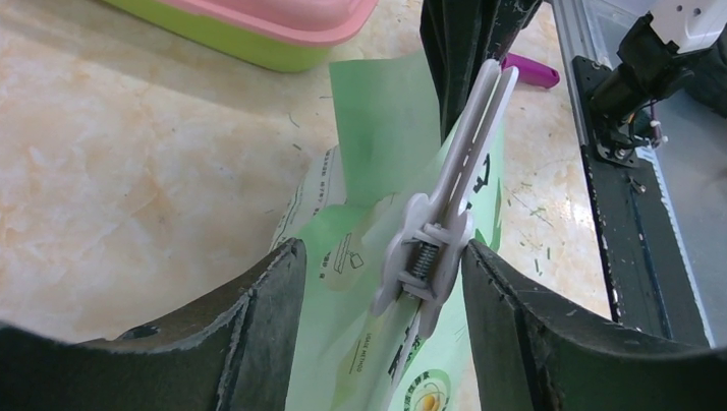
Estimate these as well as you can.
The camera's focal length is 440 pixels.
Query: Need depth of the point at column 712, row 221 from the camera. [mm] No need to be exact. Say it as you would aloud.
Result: five hundred seventy-two millimetres
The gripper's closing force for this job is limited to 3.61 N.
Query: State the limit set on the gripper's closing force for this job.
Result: The closing force is limited to 3.61 N.
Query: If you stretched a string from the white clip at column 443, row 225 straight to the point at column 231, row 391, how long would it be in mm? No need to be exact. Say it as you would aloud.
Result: ninety-one millimetres
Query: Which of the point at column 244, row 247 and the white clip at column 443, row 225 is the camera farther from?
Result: the point at column 244, row 247
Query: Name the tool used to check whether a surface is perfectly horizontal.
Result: A spirit level
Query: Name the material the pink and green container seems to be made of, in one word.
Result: Plastic
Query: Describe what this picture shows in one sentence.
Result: A pale spring clip is on a light green printed bag between two dark gripper fingers, above a marbled surface with a pink and green container and part of another robotic device nearby.
